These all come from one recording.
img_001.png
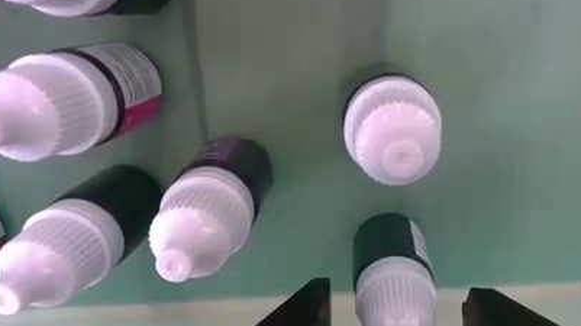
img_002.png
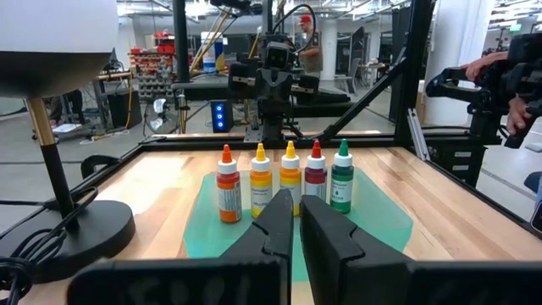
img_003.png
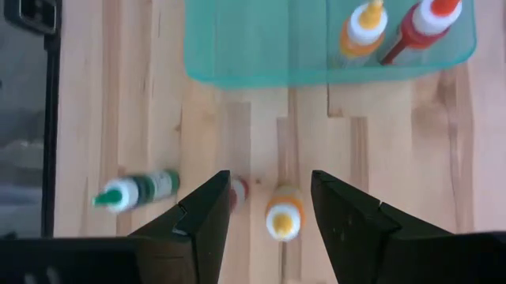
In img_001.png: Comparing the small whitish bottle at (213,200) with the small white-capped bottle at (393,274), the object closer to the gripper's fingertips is the small white-capped bottle.
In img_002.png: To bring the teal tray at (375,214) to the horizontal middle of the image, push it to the left.
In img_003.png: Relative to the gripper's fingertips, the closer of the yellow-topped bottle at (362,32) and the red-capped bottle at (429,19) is the yellow-topped bottle.
